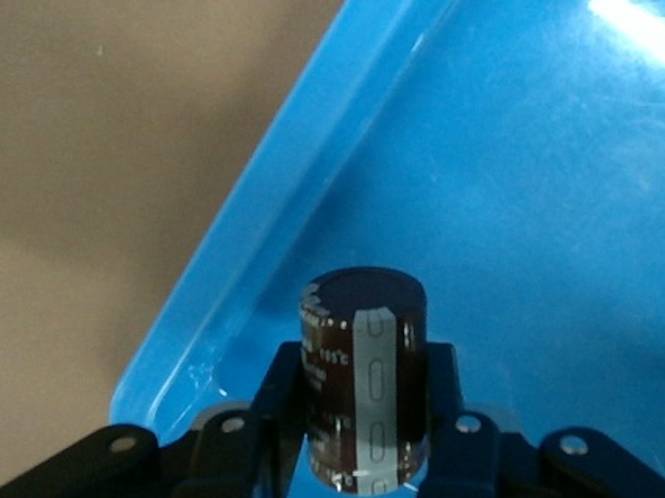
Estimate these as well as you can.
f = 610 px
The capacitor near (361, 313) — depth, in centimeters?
13.1cm

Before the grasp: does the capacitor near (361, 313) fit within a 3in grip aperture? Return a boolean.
true

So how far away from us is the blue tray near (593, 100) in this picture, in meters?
0.176m

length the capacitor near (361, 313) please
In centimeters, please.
5.2cm

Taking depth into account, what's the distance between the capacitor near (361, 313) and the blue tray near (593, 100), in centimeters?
9.4cm

